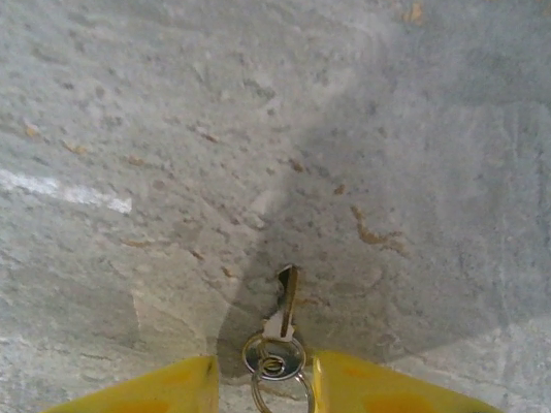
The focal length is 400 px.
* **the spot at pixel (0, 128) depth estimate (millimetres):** 68
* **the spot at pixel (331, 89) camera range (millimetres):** 68
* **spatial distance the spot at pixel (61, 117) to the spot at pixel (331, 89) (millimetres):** 46
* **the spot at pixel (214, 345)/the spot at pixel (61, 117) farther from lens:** spot at pixel (214, 345)
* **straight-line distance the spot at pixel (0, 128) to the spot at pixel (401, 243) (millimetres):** 77
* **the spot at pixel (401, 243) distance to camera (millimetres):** 81
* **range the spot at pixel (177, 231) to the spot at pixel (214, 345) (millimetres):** 29
